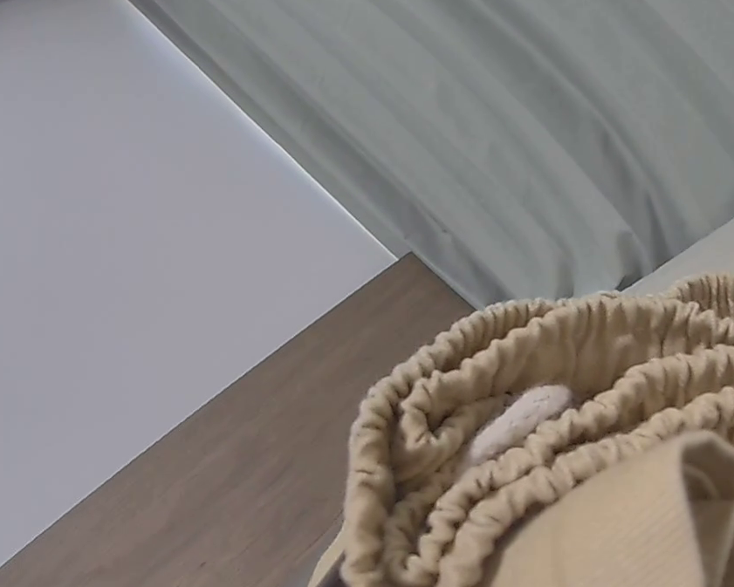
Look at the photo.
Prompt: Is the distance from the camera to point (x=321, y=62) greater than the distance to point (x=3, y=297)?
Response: Yes.

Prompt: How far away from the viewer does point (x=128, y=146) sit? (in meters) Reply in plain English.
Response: Measured from the camera, point (x=128, y=146) is 1.35 m away.

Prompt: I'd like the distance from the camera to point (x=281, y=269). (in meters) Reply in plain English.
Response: The distance between the camera and point (x=281, y=269) comes out to 1.30 m.

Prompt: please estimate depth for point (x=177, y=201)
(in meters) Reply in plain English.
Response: In camera coordinates, point (x=177, y=201) has a depth of 1.31 m.

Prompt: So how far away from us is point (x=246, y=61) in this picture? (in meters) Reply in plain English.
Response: The picture puts point (x=246, y=61) at a depth of 1.43 m.

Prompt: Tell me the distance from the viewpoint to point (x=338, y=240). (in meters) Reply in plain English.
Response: The distance between the lens and point (x=338, y=240) is 1.42 m.

